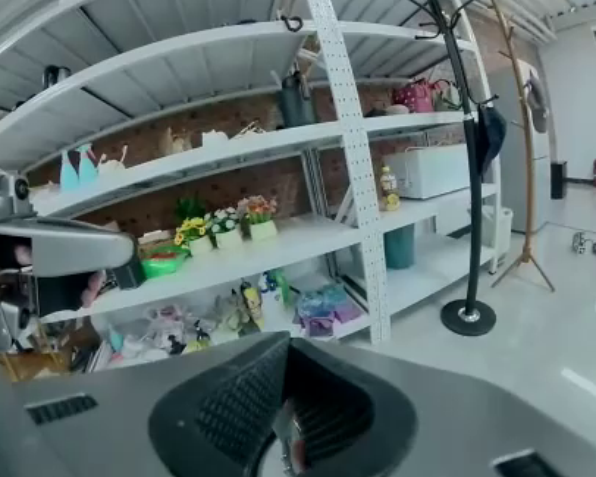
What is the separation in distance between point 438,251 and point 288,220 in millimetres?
1037

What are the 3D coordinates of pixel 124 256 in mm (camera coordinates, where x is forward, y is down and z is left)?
(150, 15, 139)

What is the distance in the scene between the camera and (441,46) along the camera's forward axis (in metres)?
0.83

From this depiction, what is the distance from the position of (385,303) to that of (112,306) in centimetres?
116.2

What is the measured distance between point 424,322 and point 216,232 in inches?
45.30

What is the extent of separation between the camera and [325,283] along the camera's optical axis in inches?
53.59

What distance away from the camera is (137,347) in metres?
0.92

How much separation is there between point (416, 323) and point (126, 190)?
1.64m

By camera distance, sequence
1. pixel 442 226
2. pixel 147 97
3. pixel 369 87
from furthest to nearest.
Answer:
1. pixel 442 226
2. pixel 369 87
3. pixel 147 97

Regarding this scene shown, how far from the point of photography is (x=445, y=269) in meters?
1.16

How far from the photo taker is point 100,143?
1.03 metres

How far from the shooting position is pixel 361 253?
0.90 meters

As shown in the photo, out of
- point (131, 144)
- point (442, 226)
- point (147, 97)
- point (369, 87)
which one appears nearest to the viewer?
point (147, 97)

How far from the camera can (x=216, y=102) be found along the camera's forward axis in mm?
1143

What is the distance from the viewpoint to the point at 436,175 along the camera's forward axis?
0.99m

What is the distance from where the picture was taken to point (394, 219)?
0.91 meters

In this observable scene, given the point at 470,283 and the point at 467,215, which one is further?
the point at 467,215

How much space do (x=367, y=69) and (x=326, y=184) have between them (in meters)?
0.80

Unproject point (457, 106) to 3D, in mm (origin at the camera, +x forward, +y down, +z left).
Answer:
(728, -550, -676)

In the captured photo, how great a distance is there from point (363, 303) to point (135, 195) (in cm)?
145.2

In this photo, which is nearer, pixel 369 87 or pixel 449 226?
pixel 369 87

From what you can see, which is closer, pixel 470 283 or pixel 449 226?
pixel 470 283

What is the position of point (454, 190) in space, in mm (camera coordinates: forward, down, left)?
(1047, -257, -853)
